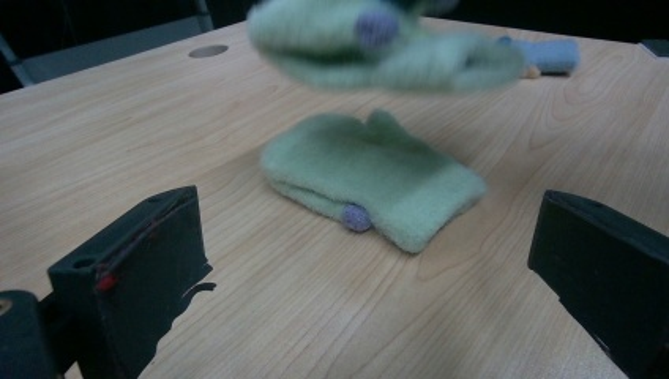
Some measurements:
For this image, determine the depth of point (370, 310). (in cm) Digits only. 14
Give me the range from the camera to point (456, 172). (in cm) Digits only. 17
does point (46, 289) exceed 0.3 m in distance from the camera no
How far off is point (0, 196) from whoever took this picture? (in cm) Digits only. 22
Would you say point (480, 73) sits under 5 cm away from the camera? no
